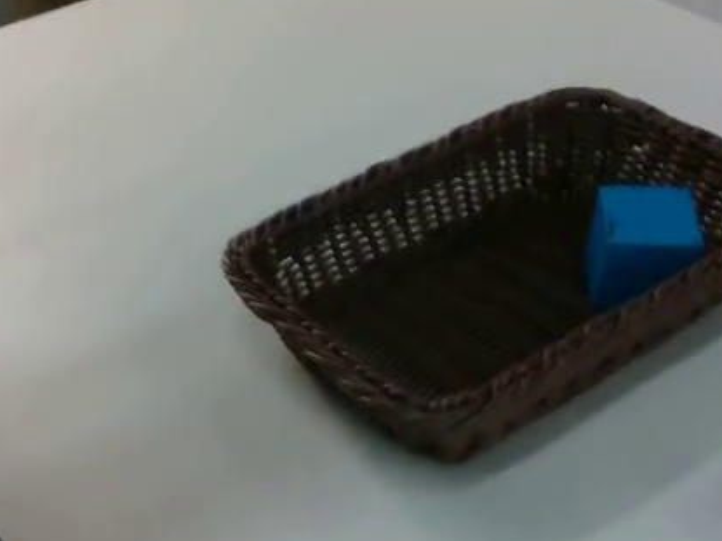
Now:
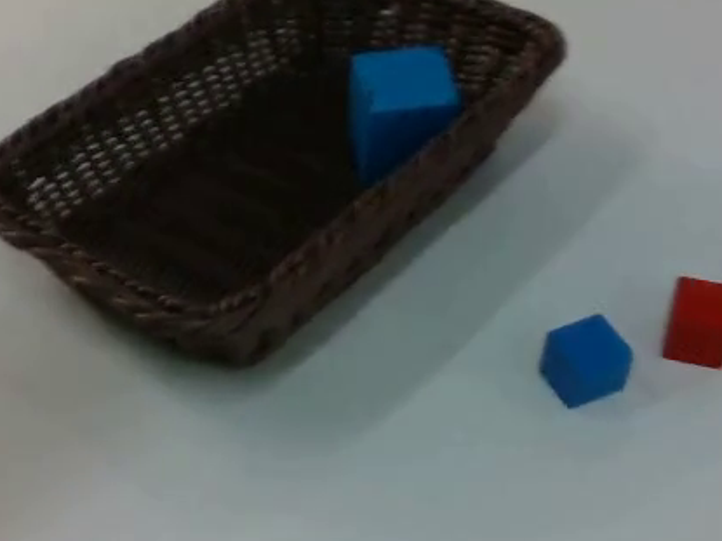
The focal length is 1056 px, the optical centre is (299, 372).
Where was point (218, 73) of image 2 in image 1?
[465, 185]
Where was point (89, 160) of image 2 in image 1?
[334, 248]
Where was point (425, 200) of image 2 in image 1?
[653, 334]
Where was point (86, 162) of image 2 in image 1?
[330, 249]
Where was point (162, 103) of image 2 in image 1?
[409, 205]
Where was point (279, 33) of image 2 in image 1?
[528, 156]
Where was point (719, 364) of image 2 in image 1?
out of view
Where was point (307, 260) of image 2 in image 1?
[531, 373]
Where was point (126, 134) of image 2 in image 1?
[371, 229]
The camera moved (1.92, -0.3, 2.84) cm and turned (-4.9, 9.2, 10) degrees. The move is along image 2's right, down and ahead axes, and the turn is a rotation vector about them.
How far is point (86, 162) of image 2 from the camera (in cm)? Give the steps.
Match in image 1: (330, 249)
Lens distortion: small
Without the rotation = (330, 249) rotated by (4.9, -9.2, -10) degrees = (129, 166)
Parallax in x = 129 - 86 = 43 px
Pixels from centre = 129 - 299 = -170 px
Depth = (focal length * move right - pixels from centre * move ahead) / parallax = (1056 * 1.92 - (-170) * 2.84) / 43 = (2027.52 - (-482.8)) / 43 = 2510.32 / 43 = 58.4 cm
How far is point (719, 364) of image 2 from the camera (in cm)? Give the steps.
Match in image 1: out of view, so can't triangulate
Depth: about 50.0 cm
